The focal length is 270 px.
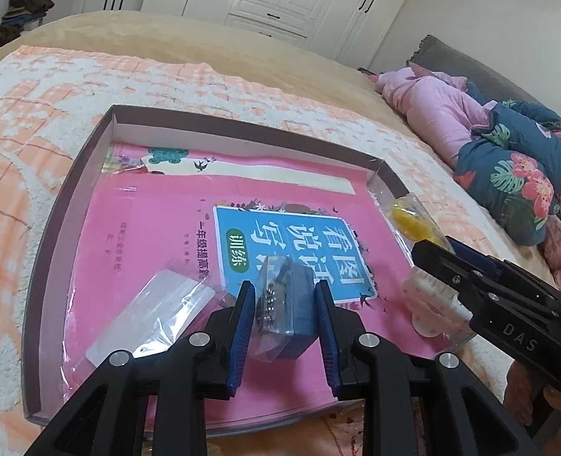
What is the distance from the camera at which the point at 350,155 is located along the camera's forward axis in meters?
0.287

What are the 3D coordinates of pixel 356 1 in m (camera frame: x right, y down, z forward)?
(0.731, -2.218, 1.838)

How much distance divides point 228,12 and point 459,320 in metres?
2.614

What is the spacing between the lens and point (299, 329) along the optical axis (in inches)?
3.88

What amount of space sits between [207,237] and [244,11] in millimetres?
2541

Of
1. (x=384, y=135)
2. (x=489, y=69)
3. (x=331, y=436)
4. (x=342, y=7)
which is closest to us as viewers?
(x=331, y=436)

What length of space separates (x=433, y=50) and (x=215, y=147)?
219.3cm

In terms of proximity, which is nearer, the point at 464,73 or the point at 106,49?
the point at 106,49

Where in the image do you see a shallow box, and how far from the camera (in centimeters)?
(67, 218), 11.6 centimeters

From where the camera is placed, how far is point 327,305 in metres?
0.097

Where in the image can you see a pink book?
[163, 244]

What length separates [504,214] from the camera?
516mm

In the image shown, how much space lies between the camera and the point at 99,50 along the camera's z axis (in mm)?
345

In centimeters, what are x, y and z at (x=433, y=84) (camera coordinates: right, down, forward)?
(53.1, -49.7, 72.3)

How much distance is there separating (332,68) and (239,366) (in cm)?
137.9

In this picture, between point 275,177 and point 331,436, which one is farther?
point 275,177

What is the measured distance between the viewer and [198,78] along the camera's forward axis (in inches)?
14.05

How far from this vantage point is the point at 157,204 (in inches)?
6.97

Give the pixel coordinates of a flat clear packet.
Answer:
[154,317]

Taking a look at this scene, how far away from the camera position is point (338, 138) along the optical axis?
1.241 feet

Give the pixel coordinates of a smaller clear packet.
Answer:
[280, 309]
